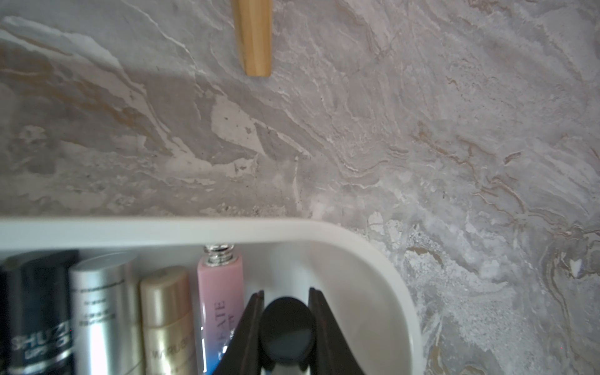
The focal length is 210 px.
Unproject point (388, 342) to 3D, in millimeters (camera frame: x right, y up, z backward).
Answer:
(40, -59, -83)

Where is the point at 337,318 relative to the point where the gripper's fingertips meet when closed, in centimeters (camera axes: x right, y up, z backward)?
(2.3, -2.2, -2.7)

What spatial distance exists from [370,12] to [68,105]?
182mm

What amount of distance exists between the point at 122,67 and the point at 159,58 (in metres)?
0.017

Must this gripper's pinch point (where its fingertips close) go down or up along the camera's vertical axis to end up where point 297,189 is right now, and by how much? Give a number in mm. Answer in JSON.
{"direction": "up", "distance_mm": 48}

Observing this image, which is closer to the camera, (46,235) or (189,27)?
(46,235)

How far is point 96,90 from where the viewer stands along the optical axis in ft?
0.329

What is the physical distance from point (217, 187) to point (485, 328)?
0.817 ft

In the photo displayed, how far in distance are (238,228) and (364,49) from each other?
146mm

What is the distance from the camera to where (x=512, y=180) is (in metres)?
0.189

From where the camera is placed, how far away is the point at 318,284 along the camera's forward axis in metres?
0.126

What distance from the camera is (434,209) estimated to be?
16.3cm

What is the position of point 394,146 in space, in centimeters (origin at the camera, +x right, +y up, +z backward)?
(7.7, 2.6, -15.1)

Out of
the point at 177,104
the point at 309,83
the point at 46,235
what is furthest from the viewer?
the point at 309,83

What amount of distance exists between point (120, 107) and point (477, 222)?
262mm

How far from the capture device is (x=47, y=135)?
95 mm

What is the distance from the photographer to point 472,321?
0.177 meters

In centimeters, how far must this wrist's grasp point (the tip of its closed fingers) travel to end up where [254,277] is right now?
3.3

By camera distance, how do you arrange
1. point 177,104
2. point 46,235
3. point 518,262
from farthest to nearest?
point 518,262
point 177,104
point 46,235

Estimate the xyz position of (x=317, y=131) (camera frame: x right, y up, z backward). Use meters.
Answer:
(0.018, 0.032, -0.133)

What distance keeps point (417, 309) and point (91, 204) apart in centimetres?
21.6

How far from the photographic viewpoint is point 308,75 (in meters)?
0.131

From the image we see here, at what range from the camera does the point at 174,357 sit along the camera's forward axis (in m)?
0.091

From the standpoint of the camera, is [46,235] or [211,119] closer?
[46,235]

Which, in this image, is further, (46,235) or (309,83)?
(309,83)

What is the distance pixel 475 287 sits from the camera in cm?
17.8

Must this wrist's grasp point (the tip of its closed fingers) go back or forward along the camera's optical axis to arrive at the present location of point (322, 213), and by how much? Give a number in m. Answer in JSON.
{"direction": "forward", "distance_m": 0.040}
